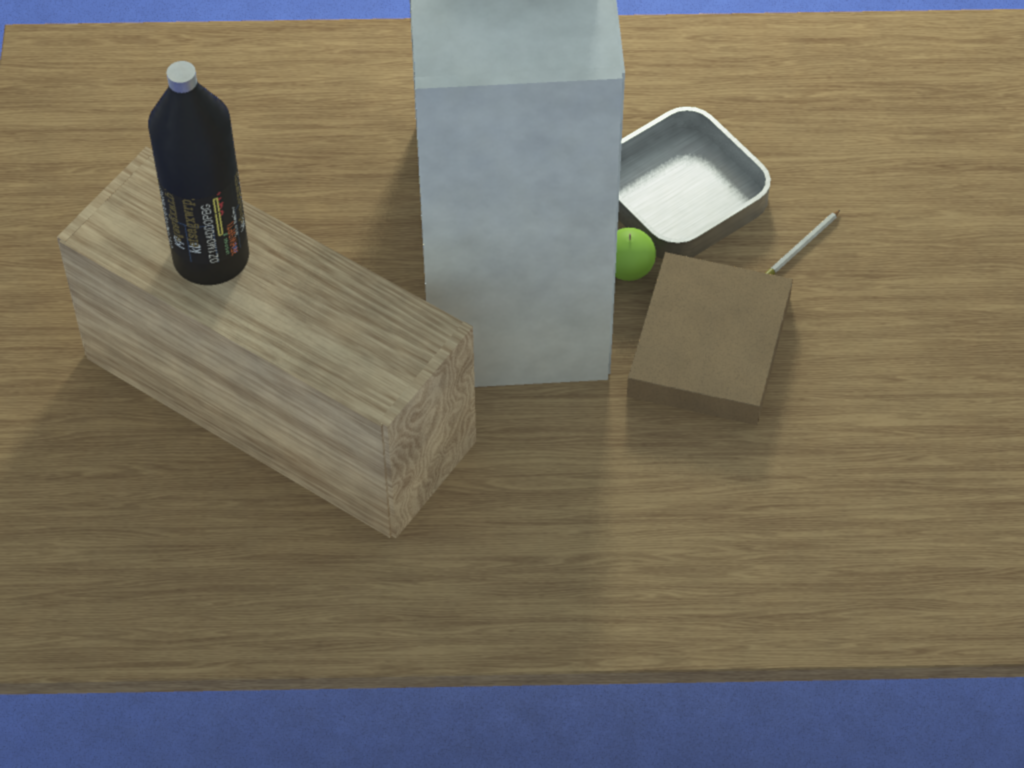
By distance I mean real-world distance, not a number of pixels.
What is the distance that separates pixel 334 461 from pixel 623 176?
2.016ft

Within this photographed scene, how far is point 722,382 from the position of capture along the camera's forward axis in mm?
3051

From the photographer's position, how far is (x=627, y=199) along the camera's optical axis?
326.0 cm

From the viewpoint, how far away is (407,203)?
128.42 inches

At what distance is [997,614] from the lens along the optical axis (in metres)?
2.92

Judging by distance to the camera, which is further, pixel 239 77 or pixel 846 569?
pixel 239 77

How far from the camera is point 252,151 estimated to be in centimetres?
331.2

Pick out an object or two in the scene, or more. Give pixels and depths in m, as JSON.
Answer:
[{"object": "tray", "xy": [688, 182], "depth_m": 3.276}]

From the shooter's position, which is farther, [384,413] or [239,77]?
[239,77]

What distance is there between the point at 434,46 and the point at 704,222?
0.66 metres

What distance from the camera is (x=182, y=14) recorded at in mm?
4320

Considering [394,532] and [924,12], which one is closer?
[394,532]

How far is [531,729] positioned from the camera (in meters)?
3.55

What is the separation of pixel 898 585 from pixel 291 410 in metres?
0.72

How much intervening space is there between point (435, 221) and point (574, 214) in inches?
6.07

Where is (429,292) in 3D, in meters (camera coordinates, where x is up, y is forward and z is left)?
(0.105, 2.938, 0.095)

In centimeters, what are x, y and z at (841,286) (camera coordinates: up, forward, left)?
(12.1, 318.4, -41.0)

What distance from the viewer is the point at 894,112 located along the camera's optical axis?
3346mm
